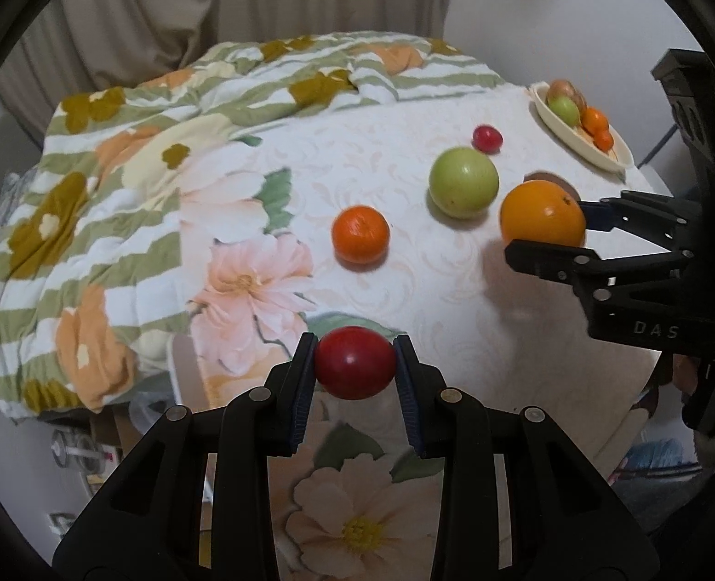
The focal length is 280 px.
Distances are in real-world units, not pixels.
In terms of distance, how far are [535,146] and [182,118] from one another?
79.5 centimetres

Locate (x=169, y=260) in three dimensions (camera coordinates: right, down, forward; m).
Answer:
(-0.310, -0.043, 0.390)

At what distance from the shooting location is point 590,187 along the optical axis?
244 millimetres

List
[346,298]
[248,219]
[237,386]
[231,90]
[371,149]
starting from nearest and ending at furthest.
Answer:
[237,386] → [346,298] → [248,219] → [371,149] → [231,90]

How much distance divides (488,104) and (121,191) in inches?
27.61

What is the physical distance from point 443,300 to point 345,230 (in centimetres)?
7.8

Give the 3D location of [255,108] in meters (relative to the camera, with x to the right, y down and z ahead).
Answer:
(-0.239, -0.421, 0.529)

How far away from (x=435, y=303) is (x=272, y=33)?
139.8 centimetres

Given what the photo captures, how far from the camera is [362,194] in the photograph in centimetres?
21.5

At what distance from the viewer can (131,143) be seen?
0.47m

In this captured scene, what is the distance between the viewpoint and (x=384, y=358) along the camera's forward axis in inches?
4.09

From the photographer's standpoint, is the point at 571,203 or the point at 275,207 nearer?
the point at 571,203

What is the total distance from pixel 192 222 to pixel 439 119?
277mm

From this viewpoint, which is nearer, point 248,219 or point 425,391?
point 425,391

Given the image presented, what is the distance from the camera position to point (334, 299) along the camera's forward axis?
17.9cm

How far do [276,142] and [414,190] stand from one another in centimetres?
14.2

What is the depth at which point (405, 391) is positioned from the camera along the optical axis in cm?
8.8

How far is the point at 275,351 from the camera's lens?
6.44 inches

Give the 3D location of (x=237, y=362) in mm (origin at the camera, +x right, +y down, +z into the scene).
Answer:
(-73, 45, 158)

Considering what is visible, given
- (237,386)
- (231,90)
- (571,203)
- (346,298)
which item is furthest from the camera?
(231,90)

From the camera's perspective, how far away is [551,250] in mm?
114

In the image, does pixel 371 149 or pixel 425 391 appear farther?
pixel 371 149

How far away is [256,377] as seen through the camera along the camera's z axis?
0.16 m
